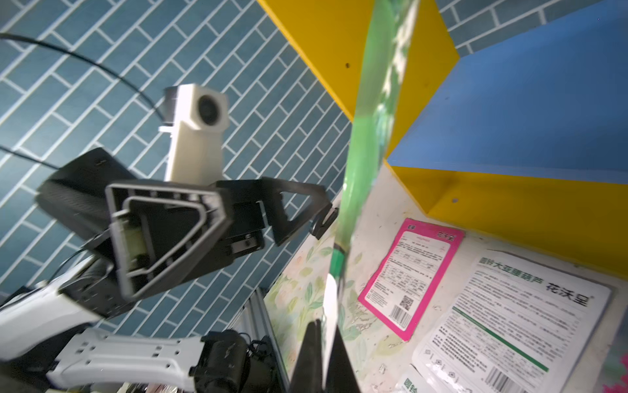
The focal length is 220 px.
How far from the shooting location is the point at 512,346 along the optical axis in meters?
0.228

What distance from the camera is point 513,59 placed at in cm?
25.9

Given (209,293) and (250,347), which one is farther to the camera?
(209,293)

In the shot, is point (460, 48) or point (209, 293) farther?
point (209, 293)

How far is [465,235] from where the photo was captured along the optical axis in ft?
1.078

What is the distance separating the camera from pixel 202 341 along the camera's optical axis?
0.382m

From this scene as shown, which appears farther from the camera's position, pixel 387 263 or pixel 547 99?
pixel 387 263

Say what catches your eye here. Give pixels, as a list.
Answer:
- bag [371,135]

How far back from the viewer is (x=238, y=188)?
0.192 metres

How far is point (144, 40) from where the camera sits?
50.2cm

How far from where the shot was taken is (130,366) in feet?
1.050

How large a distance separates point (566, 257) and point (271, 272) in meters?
0.661

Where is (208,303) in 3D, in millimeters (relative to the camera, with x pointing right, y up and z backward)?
(-326, -277, -660)

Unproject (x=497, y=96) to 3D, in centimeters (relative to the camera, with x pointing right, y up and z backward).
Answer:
(19.9, 11.1, -24.3)

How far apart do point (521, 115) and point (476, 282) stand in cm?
18.8

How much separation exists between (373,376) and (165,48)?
74.5 cm

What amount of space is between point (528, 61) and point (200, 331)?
0.880 meters

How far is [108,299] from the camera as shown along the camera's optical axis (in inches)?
8.34
